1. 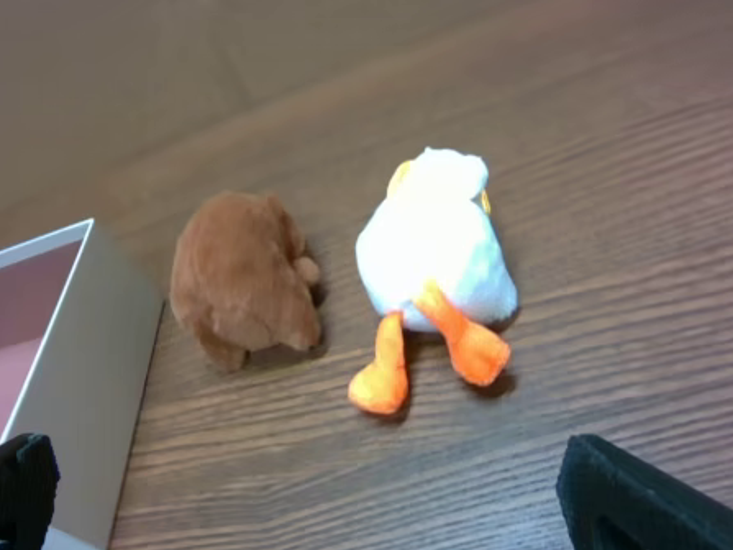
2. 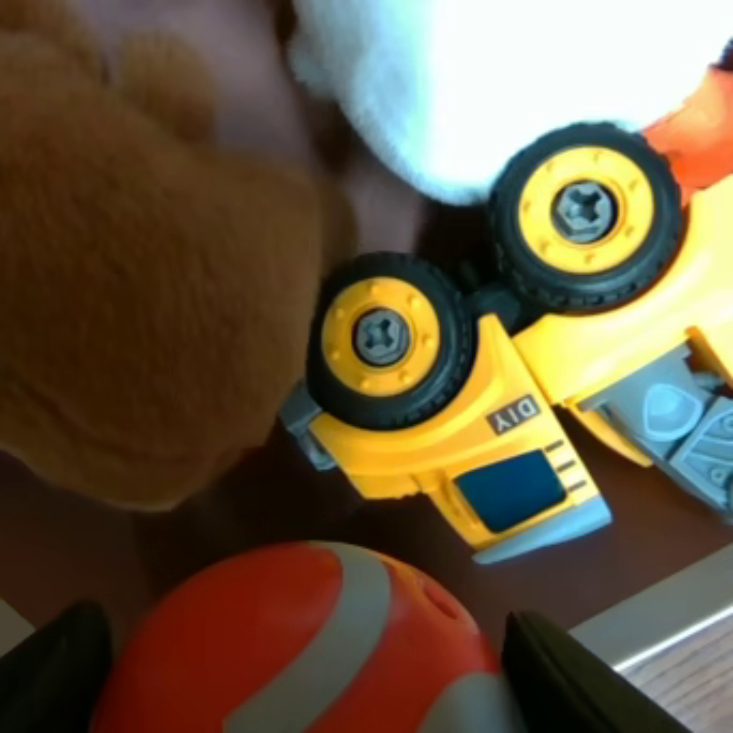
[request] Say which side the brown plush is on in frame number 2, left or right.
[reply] left
